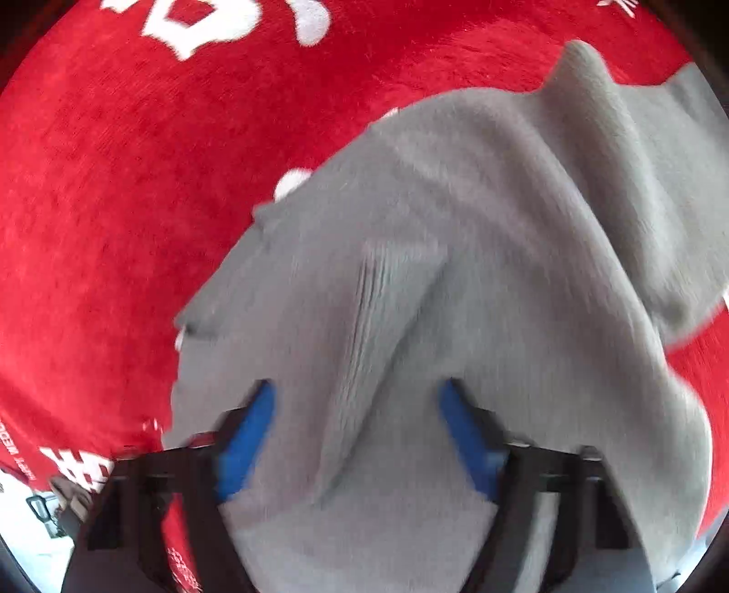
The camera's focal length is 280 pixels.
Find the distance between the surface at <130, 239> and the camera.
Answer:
That's 0.157 metres.
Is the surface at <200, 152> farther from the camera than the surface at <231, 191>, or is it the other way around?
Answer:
The farther one is the surface at <231, 191>.
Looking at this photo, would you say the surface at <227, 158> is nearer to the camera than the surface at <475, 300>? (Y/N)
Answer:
N.
